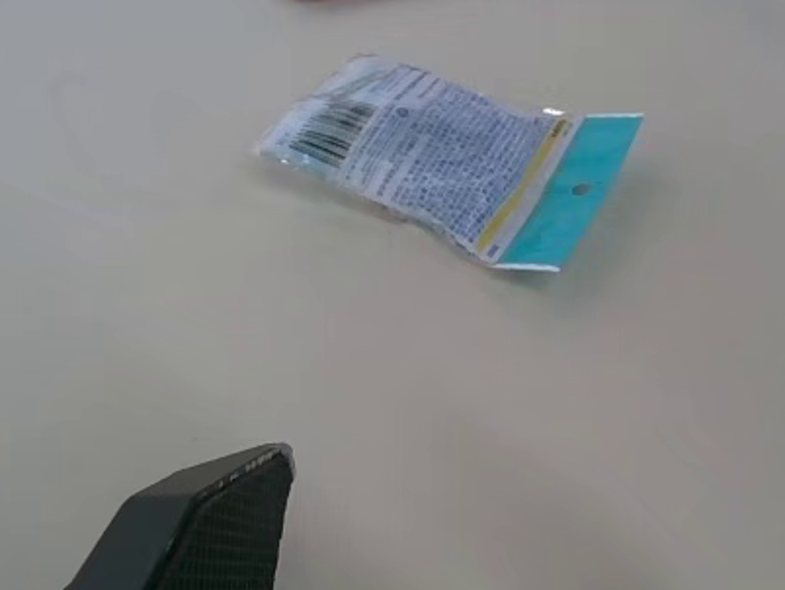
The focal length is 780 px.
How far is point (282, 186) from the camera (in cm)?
21.0
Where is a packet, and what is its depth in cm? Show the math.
Pixel: (510, 184)
Endpoints: (273, 125), (601, 198)
Apparent size = √((601 − 273)² + (198 − 125)²) = 336 px
Real size ≈ 9.4 cm
Distance from the camera = focal length × real size ÷ apparent size = 780 × 9.4 ÷ 336 = 21.8 cm
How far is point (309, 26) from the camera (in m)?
0.263
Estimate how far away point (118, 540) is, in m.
0.069
